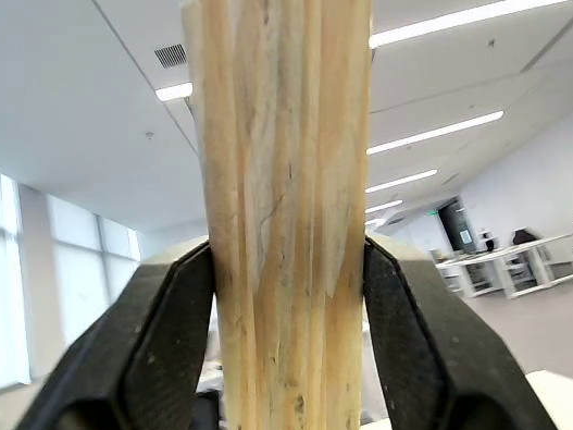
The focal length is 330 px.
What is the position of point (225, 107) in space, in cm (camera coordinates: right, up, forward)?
(-1.7, 3.0, 9.1)

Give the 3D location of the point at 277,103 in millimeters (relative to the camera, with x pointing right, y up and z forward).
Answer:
(-2, 29, 89)

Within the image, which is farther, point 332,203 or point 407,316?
point 332,203

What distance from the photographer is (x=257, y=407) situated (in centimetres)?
9.9

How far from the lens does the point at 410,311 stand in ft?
0.209

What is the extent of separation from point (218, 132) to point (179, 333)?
5.3 cm

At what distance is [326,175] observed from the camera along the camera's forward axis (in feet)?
0.293

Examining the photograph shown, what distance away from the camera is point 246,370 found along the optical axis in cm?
9.8

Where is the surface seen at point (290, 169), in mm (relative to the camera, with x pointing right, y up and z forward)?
(1, 12, 89)

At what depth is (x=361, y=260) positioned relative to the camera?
94 mm

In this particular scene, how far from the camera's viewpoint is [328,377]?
9.8cm

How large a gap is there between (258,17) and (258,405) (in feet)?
0.359

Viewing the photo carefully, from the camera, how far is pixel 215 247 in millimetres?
95

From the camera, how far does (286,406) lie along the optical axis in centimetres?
9.7

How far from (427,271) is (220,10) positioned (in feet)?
0.277

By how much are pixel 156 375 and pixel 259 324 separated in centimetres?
3.7

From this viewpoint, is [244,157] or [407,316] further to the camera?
[244,157]

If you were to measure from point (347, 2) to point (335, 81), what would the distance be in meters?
0.020

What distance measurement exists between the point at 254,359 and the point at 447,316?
5.8 centimetres

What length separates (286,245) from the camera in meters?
0.091
